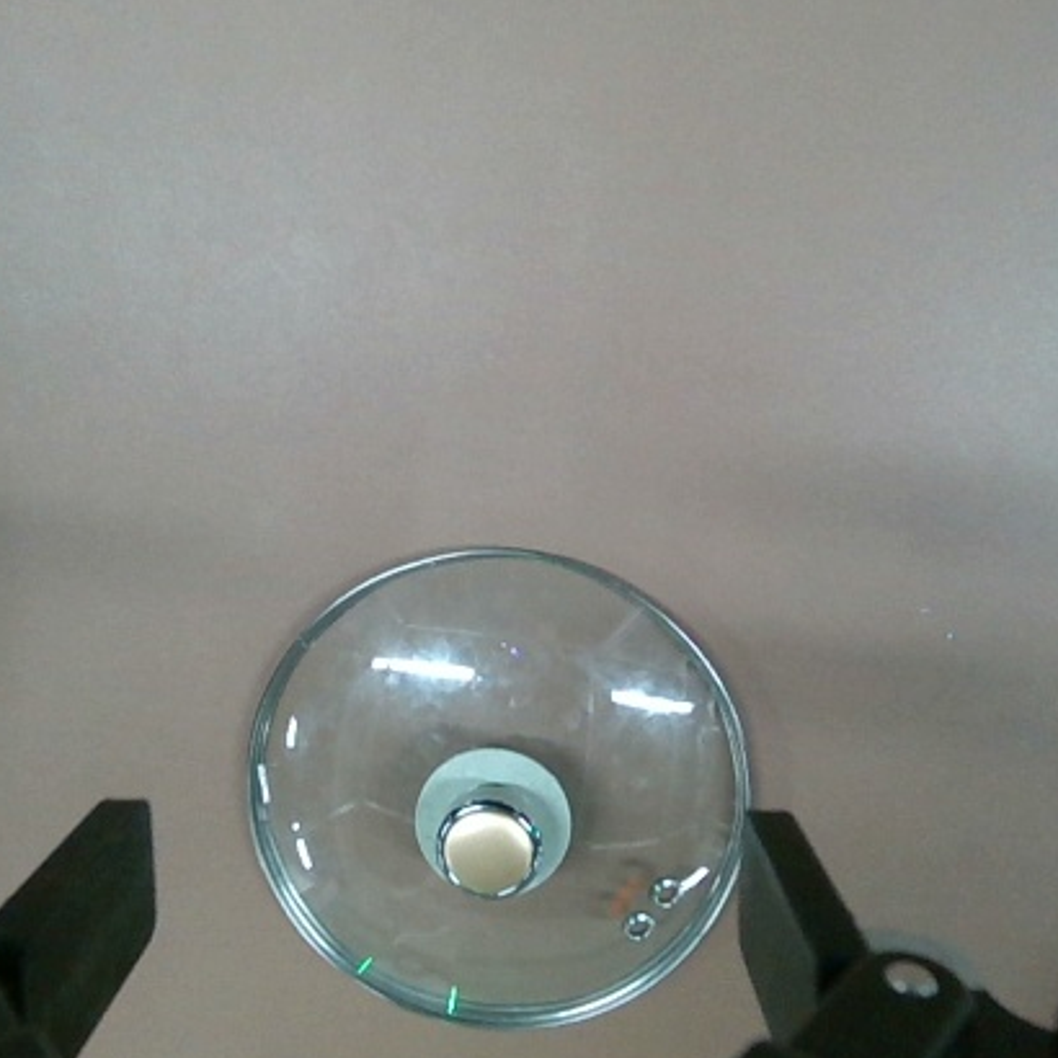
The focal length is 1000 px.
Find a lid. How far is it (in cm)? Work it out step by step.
Location: (499, 772)
Edge pixels: (251, 788), (747, 788)
Apparent span = 747 - 251 = 496 px
Actual span ≈ 23.9 cm
Depth = focal length · actual span / apparent span = 1000 · 23.9 / 496 = 48.2 cm
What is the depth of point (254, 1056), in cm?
51.0
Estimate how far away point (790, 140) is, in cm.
44.0
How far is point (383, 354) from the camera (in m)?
0.464
